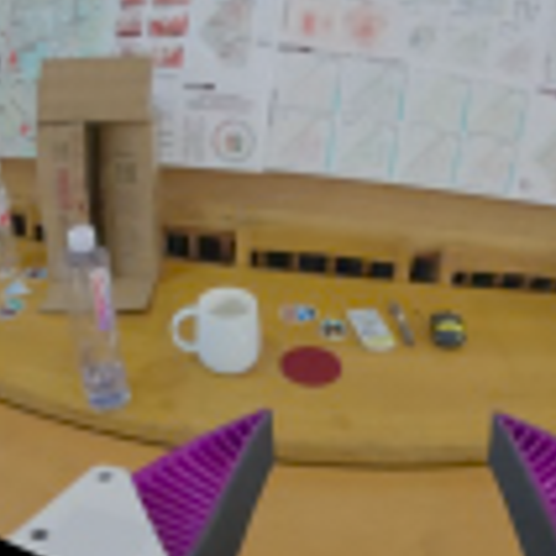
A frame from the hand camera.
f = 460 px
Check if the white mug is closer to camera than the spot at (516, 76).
yes
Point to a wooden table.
(427, 396)
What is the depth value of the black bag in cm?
black bag not visible
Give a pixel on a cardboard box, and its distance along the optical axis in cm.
(97, 170), 77.4cm
